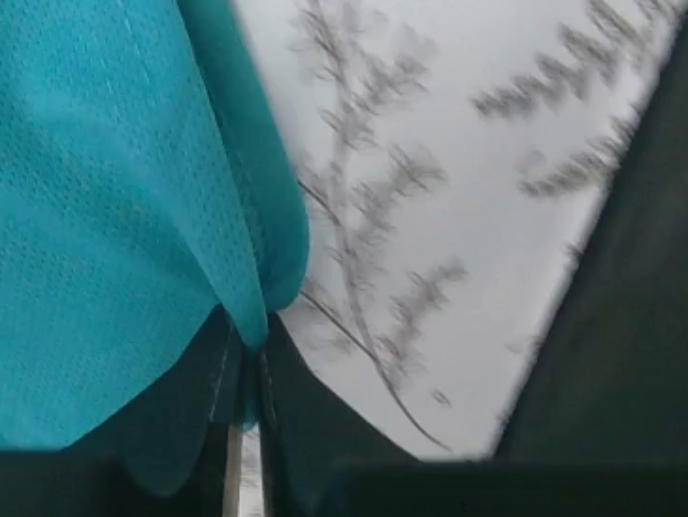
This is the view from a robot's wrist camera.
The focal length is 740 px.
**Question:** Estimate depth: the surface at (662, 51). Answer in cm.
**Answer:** Approximately 13.2cm.

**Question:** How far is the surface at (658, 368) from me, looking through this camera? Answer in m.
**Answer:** It's roughly 0.171m from the lens.

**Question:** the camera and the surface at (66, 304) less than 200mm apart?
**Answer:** Yes

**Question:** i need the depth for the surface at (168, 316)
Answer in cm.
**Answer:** It's 14.3cm away.

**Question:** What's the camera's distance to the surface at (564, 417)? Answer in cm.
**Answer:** Around 17.6cm.

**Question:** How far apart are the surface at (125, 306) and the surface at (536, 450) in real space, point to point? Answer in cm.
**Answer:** Around 10.2cm.

